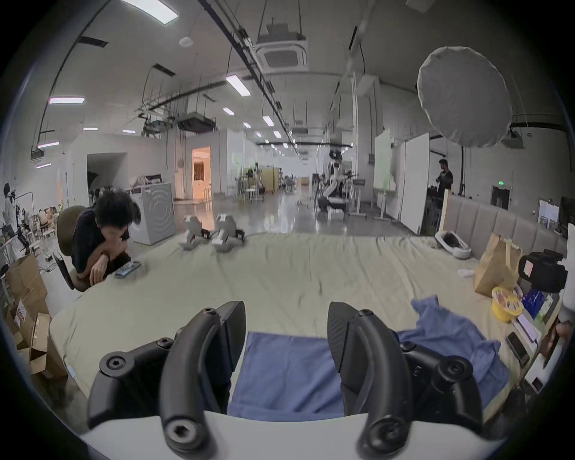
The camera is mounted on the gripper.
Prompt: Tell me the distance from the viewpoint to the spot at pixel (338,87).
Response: 473.5 centimetres

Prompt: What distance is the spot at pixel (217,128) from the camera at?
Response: 606.3 centimetres

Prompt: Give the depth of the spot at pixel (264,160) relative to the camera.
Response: 709.6 centimetres

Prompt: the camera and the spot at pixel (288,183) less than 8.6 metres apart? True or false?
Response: true

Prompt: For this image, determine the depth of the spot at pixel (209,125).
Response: 562.6 centimetres

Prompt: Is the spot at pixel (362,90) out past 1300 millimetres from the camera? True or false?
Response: true

